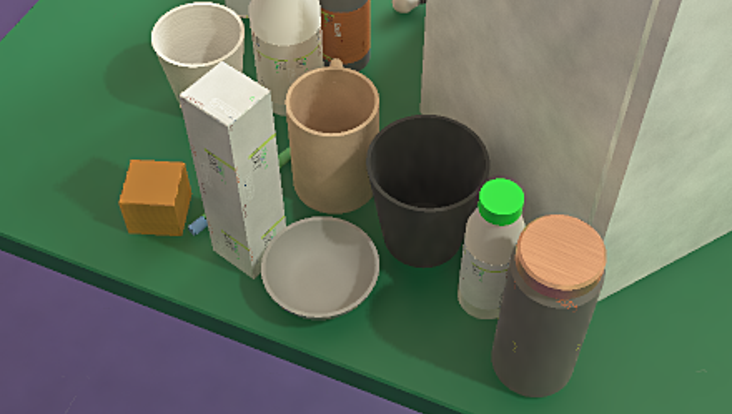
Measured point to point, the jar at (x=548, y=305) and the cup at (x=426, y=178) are 21.2 centimetres apart.
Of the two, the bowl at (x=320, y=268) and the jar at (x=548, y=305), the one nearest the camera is the jar.
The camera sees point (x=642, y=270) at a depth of 76.4 centimetres.
